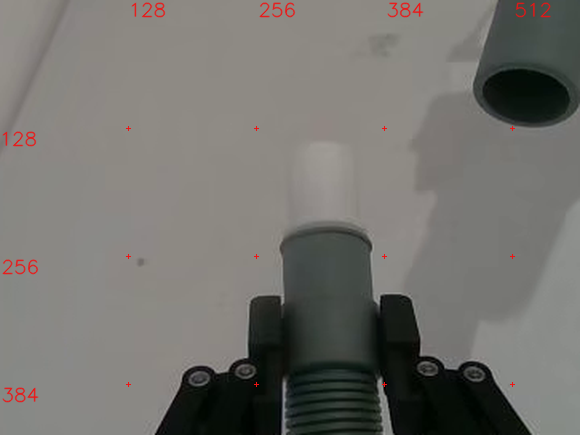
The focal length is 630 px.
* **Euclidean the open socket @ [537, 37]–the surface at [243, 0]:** 12.2 inches
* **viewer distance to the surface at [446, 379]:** 5.7 inches
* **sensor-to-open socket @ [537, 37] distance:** 6.1 inches
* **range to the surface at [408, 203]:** 11.7 inches
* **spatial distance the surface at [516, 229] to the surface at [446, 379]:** 5.5 inches
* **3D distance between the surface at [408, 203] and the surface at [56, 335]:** 8.2 inches
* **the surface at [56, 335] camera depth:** 14.0 inches
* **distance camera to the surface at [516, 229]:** 10.5 inches
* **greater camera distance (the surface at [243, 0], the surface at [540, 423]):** the surface at [243, 0]
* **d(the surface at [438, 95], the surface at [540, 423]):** 6.5 inches
